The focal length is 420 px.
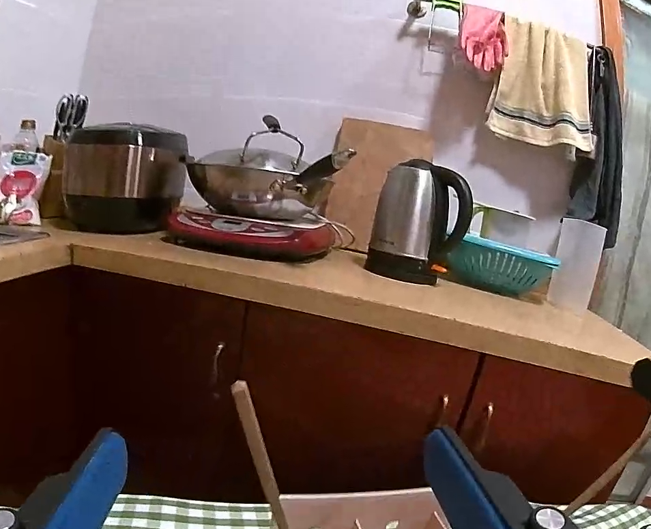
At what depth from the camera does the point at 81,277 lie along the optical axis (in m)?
0.685

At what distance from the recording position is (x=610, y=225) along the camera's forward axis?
939mm

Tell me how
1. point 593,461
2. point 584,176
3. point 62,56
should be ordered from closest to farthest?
point 593,461 → point 584,176 → point 62,56

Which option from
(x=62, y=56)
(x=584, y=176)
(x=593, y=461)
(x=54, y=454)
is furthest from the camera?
(x=62, y=56)

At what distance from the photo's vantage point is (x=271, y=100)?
1.169 metres

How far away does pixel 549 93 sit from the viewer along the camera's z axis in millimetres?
956

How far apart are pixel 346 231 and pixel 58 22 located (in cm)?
122.4

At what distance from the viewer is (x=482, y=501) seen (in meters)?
0.080

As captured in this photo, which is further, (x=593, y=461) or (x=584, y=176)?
(x=584, y=176)

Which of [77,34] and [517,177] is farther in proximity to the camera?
[77,34]

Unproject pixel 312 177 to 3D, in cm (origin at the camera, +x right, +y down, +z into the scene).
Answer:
(-2.0, -14.9, 71.3)

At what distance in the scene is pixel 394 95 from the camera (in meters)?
1.115

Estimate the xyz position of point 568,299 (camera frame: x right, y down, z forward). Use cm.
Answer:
(58.6, 6.3, 89.0)

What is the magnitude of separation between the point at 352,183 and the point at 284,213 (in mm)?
327

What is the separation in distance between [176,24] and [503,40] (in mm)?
999

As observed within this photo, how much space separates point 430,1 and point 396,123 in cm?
39.0

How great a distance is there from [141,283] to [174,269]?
0.074 m

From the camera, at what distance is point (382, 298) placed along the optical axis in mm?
629

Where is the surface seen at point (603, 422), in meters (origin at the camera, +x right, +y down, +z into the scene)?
(0.488, 0.245, 0.570)

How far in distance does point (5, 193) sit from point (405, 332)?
92.5 cm

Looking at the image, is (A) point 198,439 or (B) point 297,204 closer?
(A) point 198,439

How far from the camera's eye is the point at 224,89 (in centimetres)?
118.4

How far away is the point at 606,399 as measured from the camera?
56.3cm
